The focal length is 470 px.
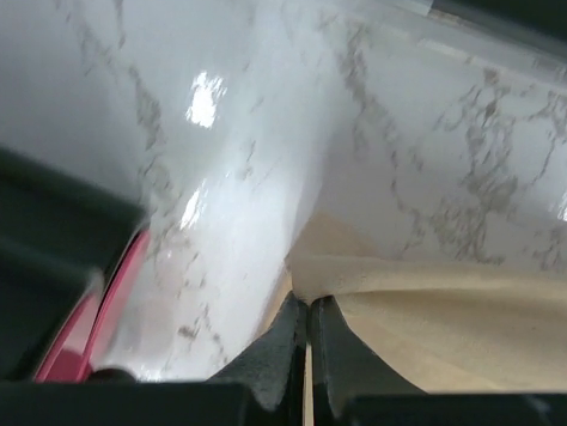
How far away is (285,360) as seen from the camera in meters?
0.088

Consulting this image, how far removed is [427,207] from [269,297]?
0.094 meters

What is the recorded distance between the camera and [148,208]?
0.765 feet

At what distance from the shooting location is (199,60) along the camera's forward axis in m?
0.210

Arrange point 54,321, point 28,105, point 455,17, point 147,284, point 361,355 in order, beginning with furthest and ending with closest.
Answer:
point 147,284
point 28,105
point 455,17
point 54,321
point 361,355

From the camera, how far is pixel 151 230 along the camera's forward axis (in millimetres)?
237

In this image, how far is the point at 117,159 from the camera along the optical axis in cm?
22.6

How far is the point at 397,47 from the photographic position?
0.673 ft

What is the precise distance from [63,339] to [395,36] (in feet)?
0.567

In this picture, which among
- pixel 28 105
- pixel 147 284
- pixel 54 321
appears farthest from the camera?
pixel 147 284

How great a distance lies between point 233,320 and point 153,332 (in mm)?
45

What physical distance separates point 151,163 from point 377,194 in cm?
10.8

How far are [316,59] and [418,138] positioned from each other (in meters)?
0.059

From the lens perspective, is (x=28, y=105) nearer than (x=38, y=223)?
No

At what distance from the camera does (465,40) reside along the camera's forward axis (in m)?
0.178

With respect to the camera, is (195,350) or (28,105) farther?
(195,350)

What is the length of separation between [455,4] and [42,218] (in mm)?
172

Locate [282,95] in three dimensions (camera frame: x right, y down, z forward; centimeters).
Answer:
(0.0, -5.2, 21.4)

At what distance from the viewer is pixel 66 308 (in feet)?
0.460

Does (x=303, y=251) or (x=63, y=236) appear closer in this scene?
(x=63, y=236)

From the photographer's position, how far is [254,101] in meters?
0.215

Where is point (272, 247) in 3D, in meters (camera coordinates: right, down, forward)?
(-0.006, 0.017, 0.238)

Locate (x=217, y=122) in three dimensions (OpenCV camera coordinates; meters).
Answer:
(-0.030, -0.041, 0.218)
